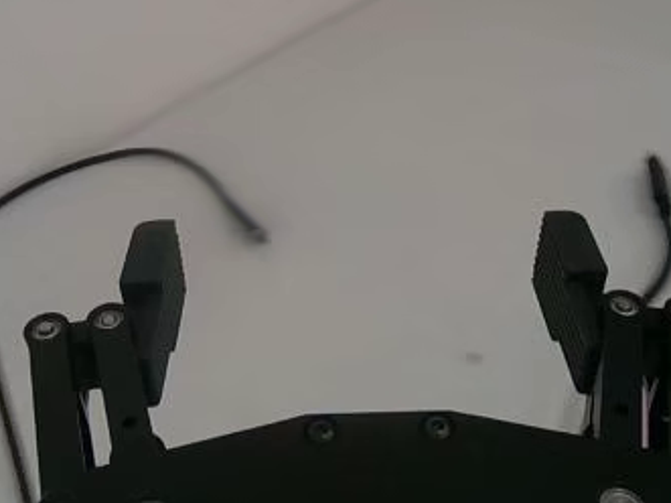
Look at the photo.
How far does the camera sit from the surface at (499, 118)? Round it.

45cm

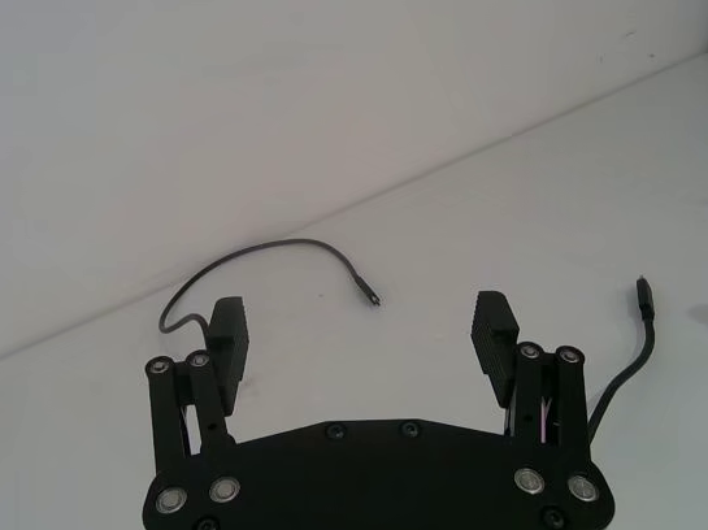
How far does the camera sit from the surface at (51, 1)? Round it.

38cm

